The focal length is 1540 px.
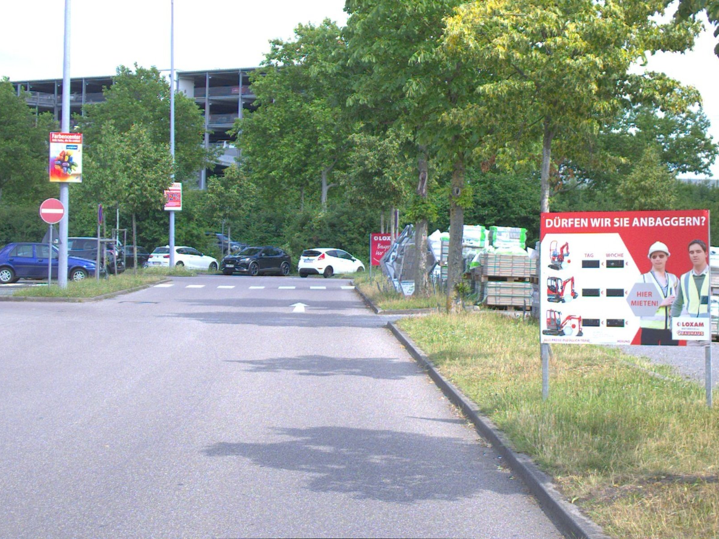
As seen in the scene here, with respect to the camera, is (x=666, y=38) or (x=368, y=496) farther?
(x=666, y=38)

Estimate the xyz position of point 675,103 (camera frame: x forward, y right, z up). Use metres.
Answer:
(16.02, 3.28, 1.71)

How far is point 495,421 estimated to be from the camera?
12.4 meters

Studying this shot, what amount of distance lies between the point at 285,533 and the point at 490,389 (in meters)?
6.86

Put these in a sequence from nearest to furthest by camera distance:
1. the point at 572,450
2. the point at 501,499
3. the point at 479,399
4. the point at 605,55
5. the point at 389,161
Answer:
1. the point at 501,499
2. the point at 572,450
3. the point at 479,399
4. the point at 605,55
5. the point at 389,161

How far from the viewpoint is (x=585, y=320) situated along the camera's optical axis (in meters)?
11.8

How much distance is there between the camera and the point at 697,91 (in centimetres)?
1614

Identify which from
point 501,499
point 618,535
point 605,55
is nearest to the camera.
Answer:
point 618,535

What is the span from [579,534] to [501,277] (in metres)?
23.6

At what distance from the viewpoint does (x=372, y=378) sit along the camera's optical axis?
1731 cm

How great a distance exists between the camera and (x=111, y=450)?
11.2 meters

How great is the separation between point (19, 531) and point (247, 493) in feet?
5.44

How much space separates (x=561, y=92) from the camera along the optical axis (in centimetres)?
1533

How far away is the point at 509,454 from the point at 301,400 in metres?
4.23

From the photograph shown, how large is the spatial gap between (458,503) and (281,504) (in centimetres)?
104

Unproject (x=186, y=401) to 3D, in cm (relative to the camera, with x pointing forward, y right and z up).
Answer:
(1451, -163, -124)

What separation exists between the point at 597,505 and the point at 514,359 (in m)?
9.22

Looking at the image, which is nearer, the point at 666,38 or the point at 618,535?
the point at 618,535

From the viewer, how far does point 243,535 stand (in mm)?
8036

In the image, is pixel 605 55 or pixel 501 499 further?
pixel 605 55

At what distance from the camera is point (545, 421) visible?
11.1 metres

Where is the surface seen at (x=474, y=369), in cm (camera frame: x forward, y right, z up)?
(1682, 126, -109)

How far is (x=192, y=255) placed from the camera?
79722 mm
